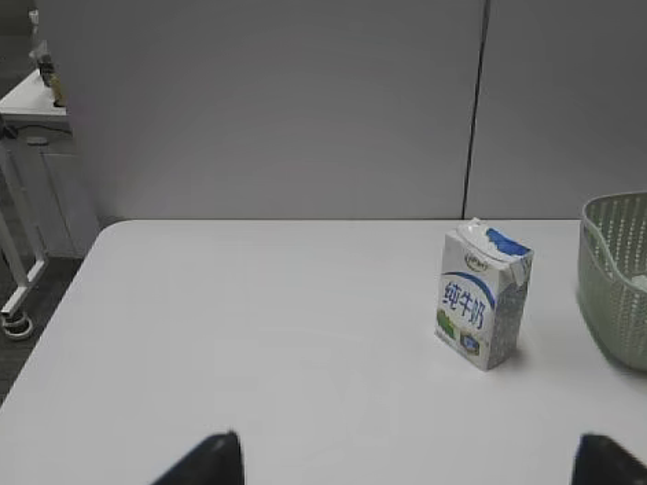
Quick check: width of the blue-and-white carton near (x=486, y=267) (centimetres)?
7.1 cm.
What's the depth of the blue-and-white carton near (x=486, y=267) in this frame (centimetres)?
50.7 cm.
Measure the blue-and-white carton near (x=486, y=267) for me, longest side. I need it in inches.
4.5 in.
